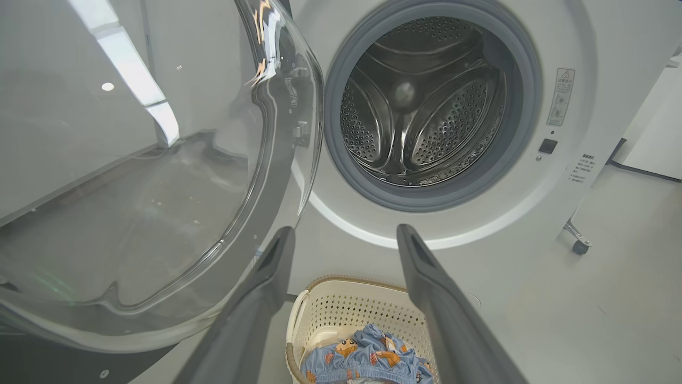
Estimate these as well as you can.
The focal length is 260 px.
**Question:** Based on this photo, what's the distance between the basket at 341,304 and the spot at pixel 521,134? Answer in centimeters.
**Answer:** Approximately 40.4 cm.

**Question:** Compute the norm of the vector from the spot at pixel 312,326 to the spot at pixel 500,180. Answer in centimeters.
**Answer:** roughly 40.3 cm

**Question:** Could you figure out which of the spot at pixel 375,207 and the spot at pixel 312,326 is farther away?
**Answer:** The spot at pixel 312,326 lies farther out.

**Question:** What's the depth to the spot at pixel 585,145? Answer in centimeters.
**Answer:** About 33.8 cm from the camera.

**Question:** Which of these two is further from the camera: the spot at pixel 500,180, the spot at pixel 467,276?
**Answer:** That would be the spot at pixel 467,276.

